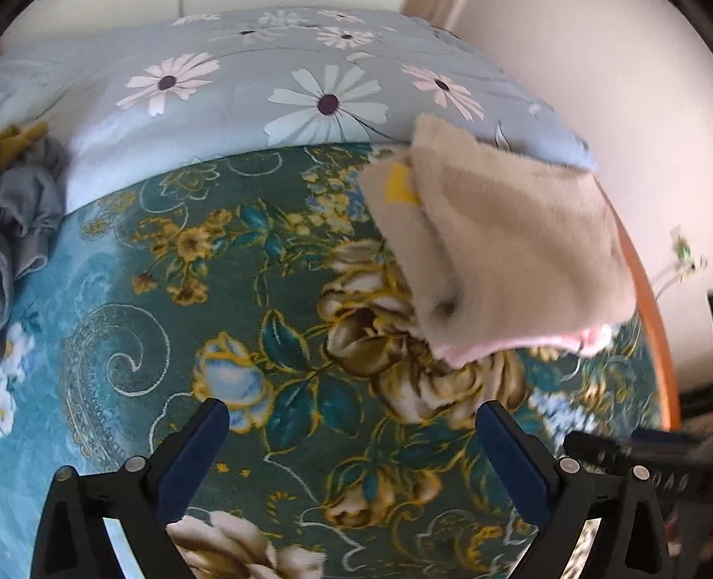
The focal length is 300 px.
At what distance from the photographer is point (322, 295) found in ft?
0.907

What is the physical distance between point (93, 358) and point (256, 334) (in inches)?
6.95

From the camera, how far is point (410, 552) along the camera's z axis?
0.181m

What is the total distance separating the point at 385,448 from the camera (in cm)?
22.8

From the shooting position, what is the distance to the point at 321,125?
0.359 m

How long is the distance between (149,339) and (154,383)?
0.134 ft

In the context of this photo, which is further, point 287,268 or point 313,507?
point 287,268

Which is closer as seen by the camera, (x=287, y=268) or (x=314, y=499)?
(x=314, y=499)

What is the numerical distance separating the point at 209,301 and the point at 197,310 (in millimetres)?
13

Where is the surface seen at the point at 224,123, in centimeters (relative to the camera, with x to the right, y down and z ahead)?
(-17.4, -22.7, 32.7)

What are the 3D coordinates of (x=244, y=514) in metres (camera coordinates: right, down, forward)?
(-0.089, 0.181, 0.176)

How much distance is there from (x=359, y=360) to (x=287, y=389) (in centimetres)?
6.8

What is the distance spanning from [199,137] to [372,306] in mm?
318

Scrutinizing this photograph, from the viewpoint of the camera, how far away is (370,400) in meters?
0.244

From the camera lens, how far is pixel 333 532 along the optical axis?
183 millimetres

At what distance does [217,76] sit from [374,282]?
0.418 meters

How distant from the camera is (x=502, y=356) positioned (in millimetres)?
271

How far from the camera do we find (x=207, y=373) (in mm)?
223

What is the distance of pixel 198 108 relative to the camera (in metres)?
0.328

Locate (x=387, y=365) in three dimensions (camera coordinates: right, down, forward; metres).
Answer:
(0.028, 0.068, 0.260)
